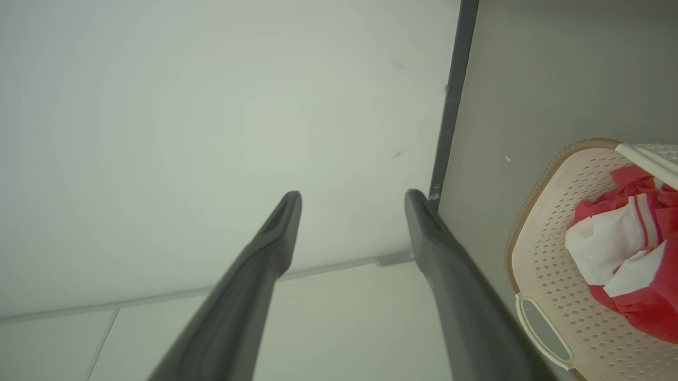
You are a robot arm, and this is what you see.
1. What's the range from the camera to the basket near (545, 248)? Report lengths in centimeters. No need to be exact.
43
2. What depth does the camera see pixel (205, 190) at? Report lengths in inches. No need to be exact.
31
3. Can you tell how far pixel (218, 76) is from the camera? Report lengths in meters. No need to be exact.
0.60
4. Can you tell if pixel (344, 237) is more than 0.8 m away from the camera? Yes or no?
yes
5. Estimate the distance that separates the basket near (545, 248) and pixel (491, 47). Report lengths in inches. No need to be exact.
18
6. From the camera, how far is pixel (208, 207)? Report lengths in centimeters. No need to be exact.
82
